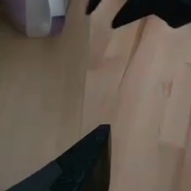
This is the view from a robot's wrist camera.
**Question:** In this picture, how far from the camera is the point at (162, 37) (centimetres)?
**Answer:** The camera is separated from the point at (162, 37) by 59.4 cm.

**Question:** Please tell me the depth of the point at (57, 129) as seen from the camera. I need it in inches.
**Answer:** The estimated depth of the point at (57, 129) from the camera is 11.3 in.

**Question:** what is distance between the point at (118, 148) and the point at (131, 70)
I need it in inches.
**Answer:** A string stretched from the point at (118, 148) to the point at (131, 70) would measure 6.3 in.

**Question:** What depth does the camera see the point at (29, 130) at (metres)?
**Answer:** Measured from the camera, the point at (29, 130) is 0.281 m away.

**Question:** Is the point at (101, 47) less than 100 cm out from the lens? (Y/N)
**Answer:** Y

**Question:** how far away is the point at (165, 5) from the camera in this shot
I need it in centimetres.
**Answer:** Relative to the camera, the point at (165, 5) sits at a depth of 20.2 cm.

